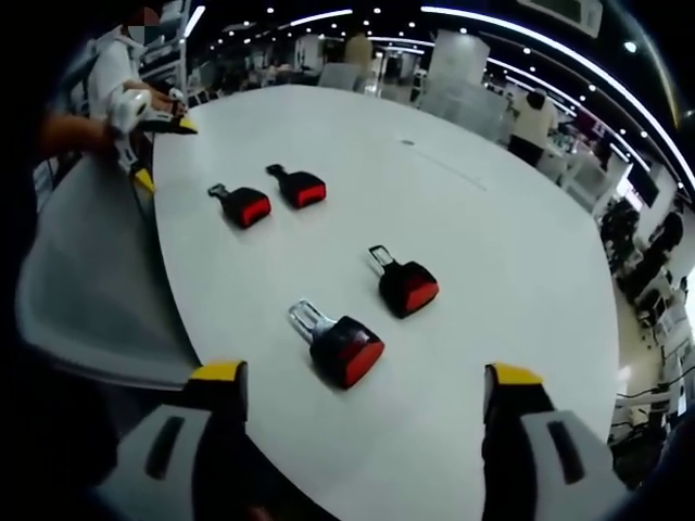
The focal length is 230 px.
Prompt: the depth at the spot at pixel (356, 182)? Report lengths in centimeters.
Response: 37.4

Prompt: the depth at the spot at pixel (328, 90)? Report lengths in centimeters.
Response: 115.1

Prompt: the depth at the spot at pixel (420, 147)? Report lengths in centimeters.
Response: 55.2

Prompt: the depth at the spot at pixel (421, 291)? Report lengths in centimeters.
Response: 21.5

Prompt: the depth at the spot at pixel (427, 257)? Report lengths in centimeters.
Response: 27.9

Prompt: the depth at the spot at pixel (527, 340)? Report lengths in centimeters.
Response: 21.4

